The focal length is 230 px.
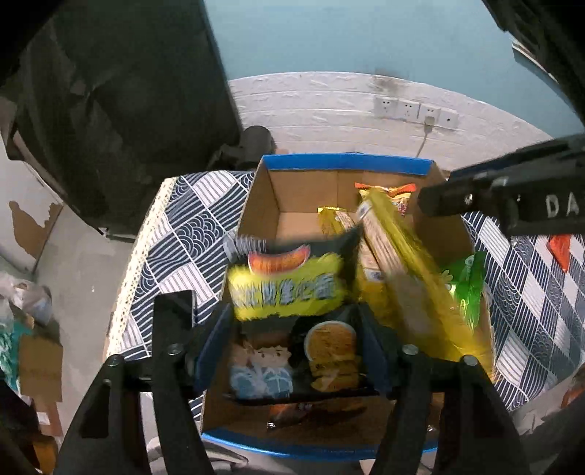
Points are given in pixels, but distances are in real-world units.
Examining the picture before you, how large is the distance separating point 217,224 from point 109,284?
0.833 metres

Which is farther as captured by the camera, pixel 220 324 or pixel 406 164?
pixel 406 164

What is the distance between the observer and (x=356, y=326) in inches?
3.73

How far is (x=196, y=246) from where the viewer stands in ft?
1.123

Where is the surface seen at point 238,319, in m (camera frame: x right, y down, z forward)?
(-0.024, 0.034, 0.098)

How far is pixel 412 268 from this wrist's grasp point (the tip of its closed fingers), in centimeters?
9.2

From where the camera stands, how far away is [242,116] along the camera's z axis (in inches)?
29.28

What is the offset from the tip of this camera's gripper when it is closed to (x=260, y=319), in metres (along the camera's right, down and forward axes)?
(-0.014, -0.002, -0.035)

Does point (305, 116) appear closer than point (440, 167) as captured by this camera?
Yes

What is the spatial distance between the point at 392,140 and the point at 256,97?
53.5cm

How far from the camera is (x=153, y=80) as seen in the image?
0.318 meters

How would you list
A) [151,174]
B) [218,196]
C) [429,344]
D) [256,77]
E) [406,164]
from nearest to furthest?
1. [429,344]
2. [406,164]
3. [218,196]
4. [151,174]
5. [256,77]

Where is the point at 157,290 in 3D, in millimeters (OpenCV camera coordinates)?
(-213, 71, 310)

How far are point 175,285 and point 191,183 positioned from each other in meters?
0.205

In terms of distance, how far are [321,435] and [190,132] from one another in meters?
0.665

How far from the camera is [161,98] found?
36.4 cm

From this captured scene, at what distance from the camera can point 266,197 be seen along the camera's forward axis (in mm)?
286

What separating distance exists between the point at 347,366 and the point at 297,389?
0.025 meters

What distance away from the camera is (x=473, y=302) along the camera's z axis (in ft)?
0.460

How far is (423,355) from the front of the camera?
64 millimetres

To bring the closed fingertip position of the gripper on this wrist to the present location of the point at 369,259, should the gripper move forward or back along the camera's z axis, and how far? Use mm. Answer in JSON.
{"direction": "forward", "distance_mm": 45}

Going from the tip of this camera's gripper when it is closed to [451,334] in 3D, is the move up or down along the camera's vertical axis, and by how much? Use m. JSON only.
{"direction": "down", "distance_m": 0.019}

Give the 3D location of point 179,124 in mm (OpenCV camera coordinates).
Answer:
(-281, -308, 454)

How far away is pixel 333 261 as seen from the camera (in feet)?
0.330

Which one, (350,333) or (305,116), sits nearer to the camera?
(350,333)

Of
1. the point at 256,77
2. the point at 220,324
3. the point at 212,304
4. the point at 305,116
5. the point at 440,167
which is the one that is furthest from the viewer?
the point at 440,167

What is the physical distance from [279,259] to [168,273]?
0.292m
